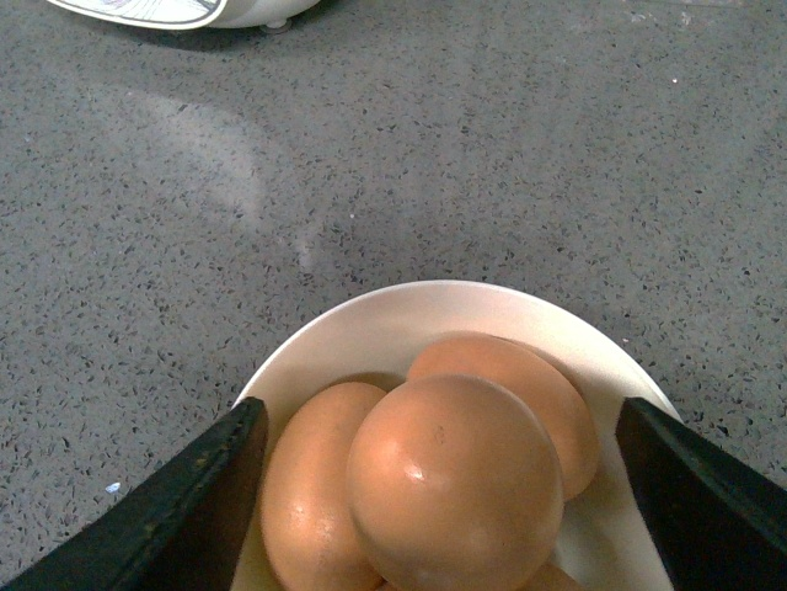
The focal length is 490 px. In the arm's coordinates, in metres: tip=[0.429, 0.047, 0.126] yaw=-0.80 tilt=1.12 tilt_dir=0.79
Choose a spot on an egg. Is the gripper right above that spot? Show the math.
Egg: pixel (455, 491)
Where the gripper would land: (433, 411)
Offset right in the image ≈ 0.003 m
Offset up in the image ≈ -0.020 m
Image right, in the arm's axes = (cos(yaw), sin(yaw)) = (cos(-0.80), sin(-0.80)) = (0.697, -0.717)
Image up, in the arm's axes = (-sin(yaw), cos(yaw)) = (0.717, 0.697)
Move = offset right × image right + offset up × image up = 0.003 × (0.697, -0.717) + (-0.020) × (0.717, 0.697) = (-0.012, -0.016) m
New position = tip + move = (0.429, 0.047) + (-0.012, -0.016) = (0.417, 0.031) m
Length of the move = √((-0.012)² + (-0.016)²) = 0.02000 m
Lined up (within 0.02 m)? 0.02000 ≥ 0.02, so no
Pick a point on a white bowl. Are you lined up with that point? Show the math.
White bowl: pixel (370, 337)
Where the gripper would land: (433, 411)
Offset right in the image ≈ -0.015 m
Offset up in the image ≈ 0.030 m
Image right, in the arm's axes = (cos(yaw), sin(yaw)) = (cos(-0.80), sin(-0.80)) = (0.697, -0.717)
Image up, in the arm's axes = (-sin(yaw), cos(yaw)) = (0.717, 0.697)
Move = offset right × image right + offset up × image up = -0.015 × (0.697, -0.717) + 0.030 × (0.717, 0.697) = (0.011, 0.032) m
New position = tip + move = (0.429, 0.047) + (0.011, 0.032) = (0.440, 0.079) m
Length of the move = √(0.011² + 0.032²) = 0.034 m
Lined up (within 0.02 m)? 0.034 ≥ 0.02, so no
